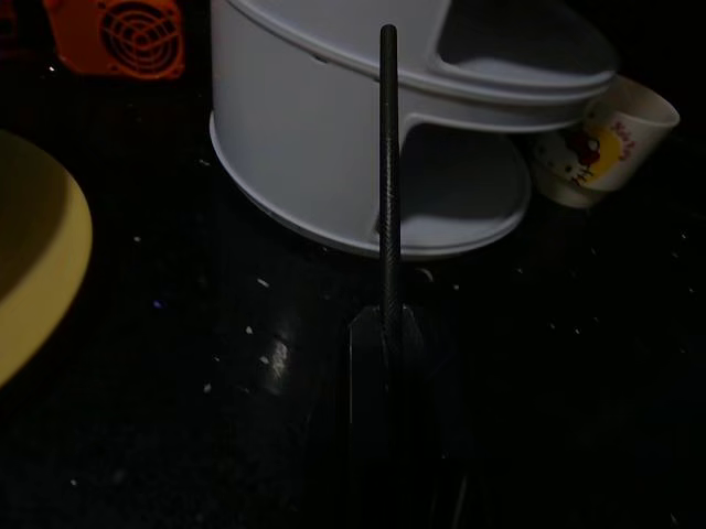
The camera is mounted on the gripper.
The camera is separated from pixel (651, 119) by 33.1 centimeters.
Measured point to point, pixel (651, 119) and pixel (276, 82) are 28.1 centimeters apart.
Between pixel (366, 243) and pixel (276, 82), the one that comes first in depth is pixel (276, 82).
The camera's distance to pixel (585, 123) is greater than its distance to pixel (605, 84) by 8.0 centimeters.
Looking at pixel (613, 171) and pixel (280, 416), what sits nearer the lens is pixel (280, 416).
